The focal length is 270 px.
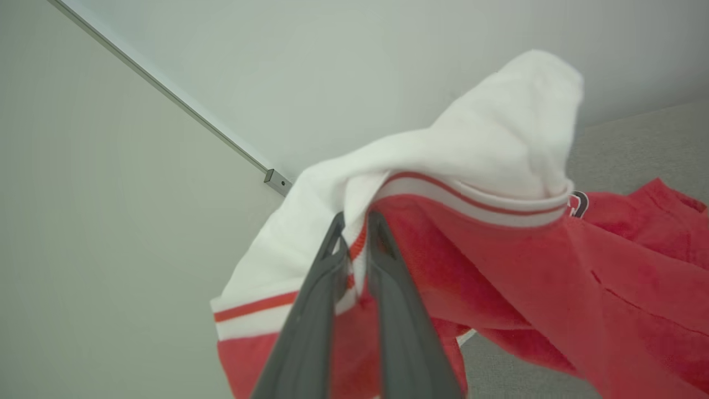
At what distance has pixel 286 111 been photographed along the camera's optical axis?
59.0 centimetres

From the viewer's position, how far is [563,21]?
0.353m

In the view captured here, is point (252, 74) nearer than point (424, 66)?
No

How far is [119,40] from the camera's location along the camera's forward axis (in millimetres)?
496

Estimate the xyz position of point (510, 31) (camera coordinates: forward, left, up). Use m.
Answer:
(0.380, -0.229, 0.230)

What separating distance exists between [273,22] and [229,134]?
0.298 meters

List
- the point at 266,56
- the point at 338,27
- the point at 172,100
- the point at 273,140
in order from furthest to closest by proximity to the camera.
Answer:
the point at 273,140, the point at 172,100, the point at 266,56, the point at 338,27

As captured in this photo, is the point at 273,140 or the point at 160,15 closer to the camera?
the point at 160,15

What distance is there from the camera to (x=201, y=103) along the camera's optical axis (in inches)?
23.93

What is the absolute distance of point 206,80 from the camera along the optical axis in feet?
1.810

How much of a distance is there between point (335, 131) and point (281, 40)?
21.5 cm

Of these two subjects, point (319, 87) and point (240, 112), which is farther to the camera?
point (240, 112)

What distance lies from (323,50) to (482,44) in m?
0.252

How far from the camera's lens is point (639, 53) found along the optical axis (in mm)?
361

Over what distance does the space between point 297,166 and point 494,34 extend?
52.3 centimetres

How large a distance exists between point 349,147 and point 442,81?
258mm

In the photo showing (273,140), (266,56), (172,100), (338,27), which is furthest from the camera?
(273,140)

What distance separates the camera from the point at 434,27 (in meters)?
0.396

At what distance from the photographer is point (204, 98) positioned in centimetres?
59.6

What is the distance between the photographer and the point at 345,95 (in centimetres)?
52.6

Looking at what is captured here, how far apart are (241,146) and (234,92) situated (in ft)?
0.423

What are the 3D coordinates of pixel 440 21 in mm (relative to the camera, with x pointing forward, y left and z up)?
(388, -130, 247)

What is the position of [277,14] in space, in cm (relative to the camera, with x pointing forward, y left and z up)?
(41.8, 11.5, 27.7)
